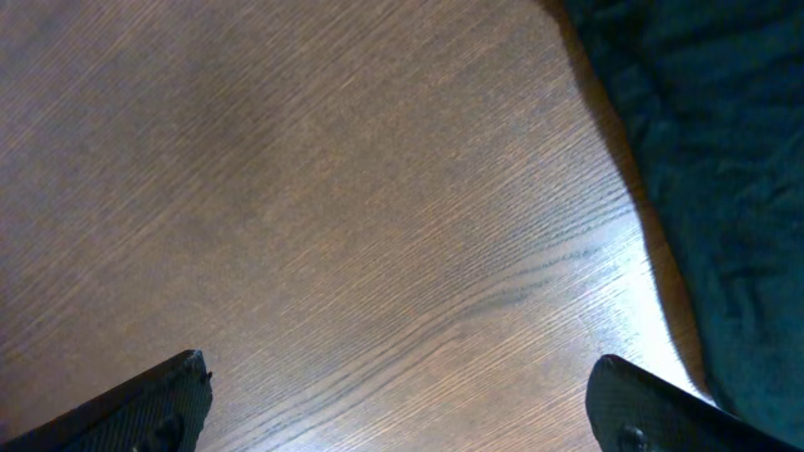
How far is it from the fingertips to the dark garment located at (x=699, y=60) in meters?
0.217 m

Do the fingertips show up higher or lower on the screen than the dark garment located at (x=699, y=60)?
lower

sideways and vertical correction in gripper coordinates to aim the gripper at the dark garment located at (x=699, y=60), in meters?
0.148 m right / 0.062 m up

